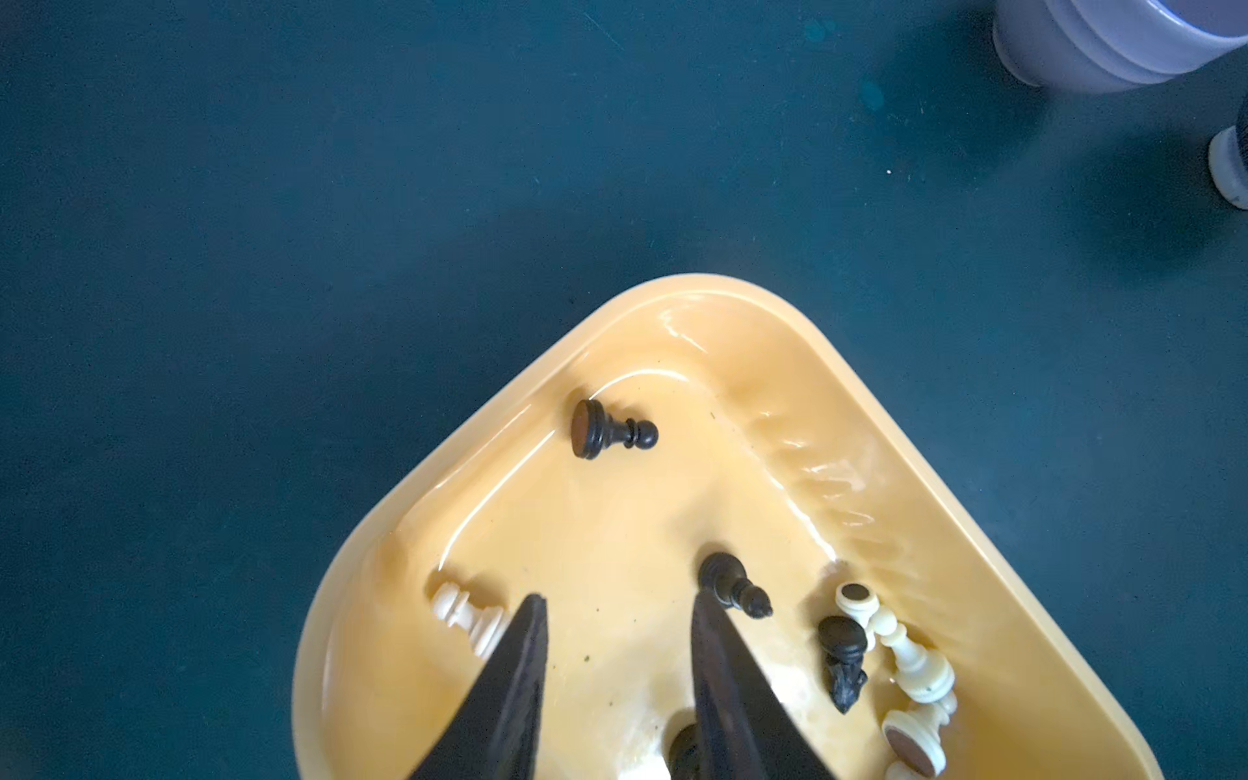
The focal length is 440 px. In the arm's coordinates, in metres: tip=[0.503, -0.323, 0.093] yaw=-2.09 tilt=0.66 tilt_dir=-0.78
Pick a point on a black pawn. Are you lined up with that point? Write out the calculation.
Black pawn: at (611, 433)
Where the gripper would land if lowered straight down: (581, 556)
Error right in the image ≈ 0.009 m
Error up in the image ≈ 0.042 m
Image right, in the arm's axes = (cos(yaw), sin(yaw)) = (cos(-2.09), sin(-2.09)) = (-0.496, -0.868)
Image up, in the arm's axes = (-sin(yaw), cos(yaw)) = (0.868, -0.496)
Move = error right × image right + error up × image up = 0.009 × (-0.496, -0.868) + 0.042 × (0.868, -0.496) = (0.032, -0.029) m
Goal = tip + move = (0.503, -0.323) + (0.032, -0.029) = (0.535, -0.352) m
Length of the move = √(0.032² + (-0.029)²) = 0.043 m
Lined up (within 0.02 m)? 0.043 ≥ 0.02, so no
